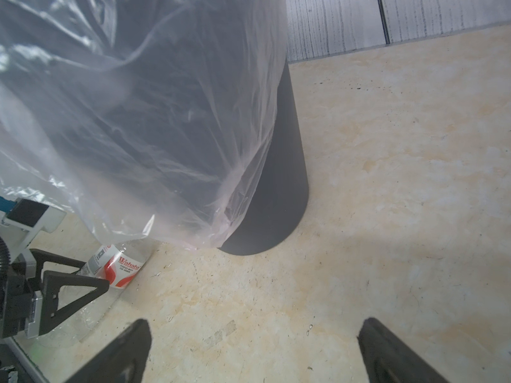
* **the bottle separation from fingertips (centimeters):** 31.9
